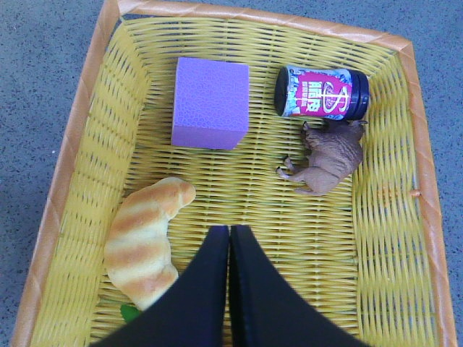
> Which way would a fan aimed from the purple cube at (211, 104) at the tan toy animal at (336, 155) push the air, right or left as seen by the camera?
Right.
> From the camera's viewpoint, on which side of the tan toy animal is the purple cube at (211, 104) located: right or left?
Left.
